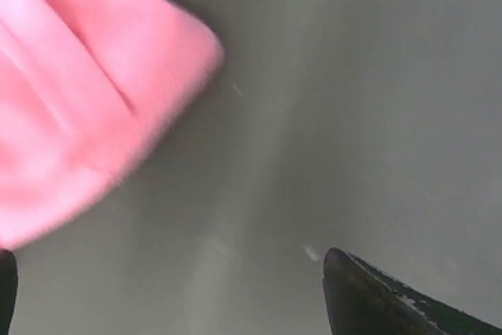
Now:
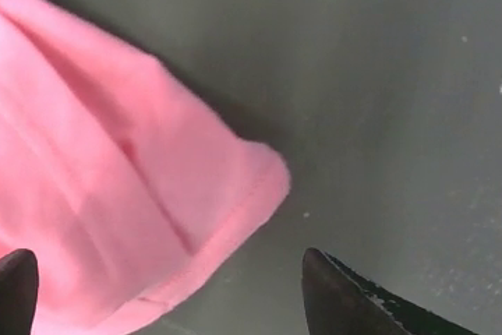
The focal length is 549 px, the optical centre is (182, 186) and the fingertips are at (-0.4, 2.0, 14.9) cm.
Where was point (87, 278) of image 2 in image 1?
[44, 145]
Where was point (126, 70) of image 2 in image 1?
out of view
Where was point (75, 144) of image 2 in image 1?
[31, 29]
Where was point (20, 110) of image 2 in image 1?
out of view
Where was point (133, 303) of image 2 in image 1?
[84, 171]
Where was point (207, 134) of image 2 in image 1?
[147, 13]
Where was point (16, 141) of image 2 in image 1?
out of view
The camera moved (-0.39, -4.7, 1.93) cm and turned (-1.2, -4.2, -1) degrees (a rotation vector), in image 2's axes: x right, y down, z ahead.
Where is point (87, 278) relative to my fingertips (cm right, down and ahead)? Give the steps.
Same point in image 1: (44, 145)
Lens distortion: small
Without the rotation = (44, 145) rotated by (1.2, 4.2, 1) degrees = (87, 132)
Parallax in y = 132 - 278 = -146 px
Pixels from centre = 132 - 186 = -54 px
Depth = (focal length * move down - pixels from centre * move ahead) / parallax = (549 * (-4.7) - (-54) * 1.93) / (-146) = (-2580.3 - (-104.22)) / (-146) = -2476.08 / (-146) = 17.0 cm
Right of the camera = (x - centre x) * depth / focal length = (87 - 182) * 17.0 / 549 = -2.9 cm
Down from the camera = (y - centre y) * depth / focal length = (278 - 186) * 17.0 / 549 = 2.8 cm
From the fingertips = (right, down, depth) - fingertips = (-2.9, 2.8, 17.0) - (-0.4, 2.0, 14.9) = (-2.5, 0.8, 2.1) cm
Between the fingers? no
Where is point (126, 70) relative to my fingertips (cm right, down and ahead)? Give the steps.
Same point in image 1: out of view, so can't triangulate
Depth by eye ≈ 18.1 cm
Right of the camera = (x - centre x) * depth / focal length = (126 - 182) * 18.1 / 549 = -1.8 cm
Down from the camera = (y - centre y) * depth / focal length = (70 - 186) * 18.1 / 549 = -3.8 cm
From the fingertips = (right, down, depth) - fingertips = (-1.8, -3.8, 18.1) - (-0.4, 2.0, 14.9) = (-1.4, -5.8, 3.2) cm
Between the fingers? no
